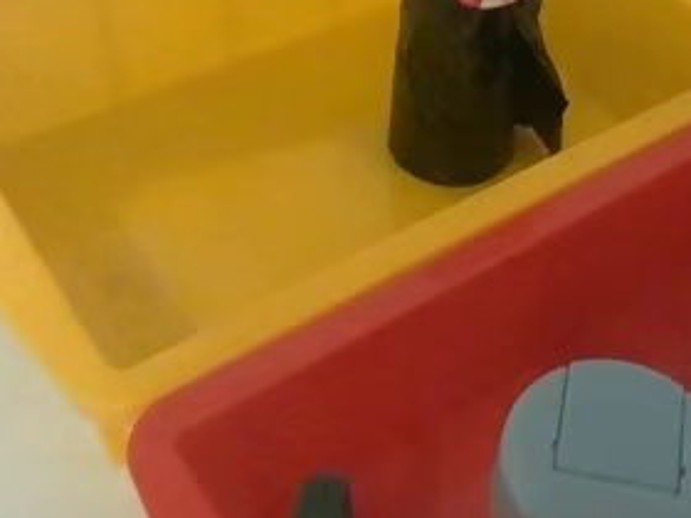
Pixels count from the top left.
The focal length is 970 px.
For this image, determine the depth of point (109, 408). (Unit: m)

0.220 m

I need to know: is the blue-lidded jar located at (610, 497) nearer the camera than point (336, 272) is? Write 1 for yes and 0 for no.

1

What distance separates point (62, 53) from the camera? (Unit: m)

0.351 m

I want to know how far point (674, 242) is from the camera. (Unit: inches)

11.7 in

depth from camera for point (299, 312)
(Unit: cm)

23.4 cm

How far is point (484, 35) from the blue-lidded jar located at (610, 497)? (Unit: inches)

6.2 in

